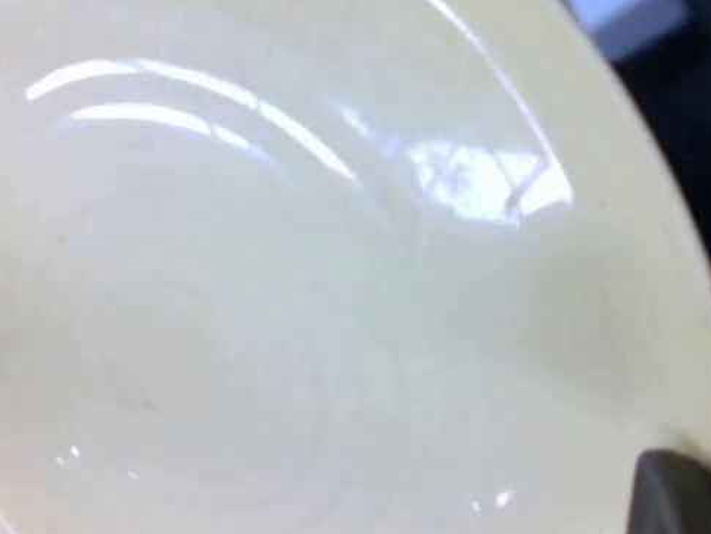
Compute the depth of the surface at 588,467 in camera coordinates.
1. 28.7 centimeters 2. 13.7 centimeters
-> 2.
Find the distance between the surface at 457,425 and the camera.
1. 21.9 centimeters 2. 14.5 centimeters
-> 2.
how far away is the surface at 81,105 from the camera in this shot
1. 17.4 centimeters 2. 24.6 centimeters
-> 1.
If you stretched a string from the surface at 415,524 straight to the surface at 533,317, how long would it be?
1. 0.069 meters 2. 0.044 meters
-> 2.
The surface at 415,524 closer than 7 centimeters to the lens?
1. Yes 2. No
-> 2.
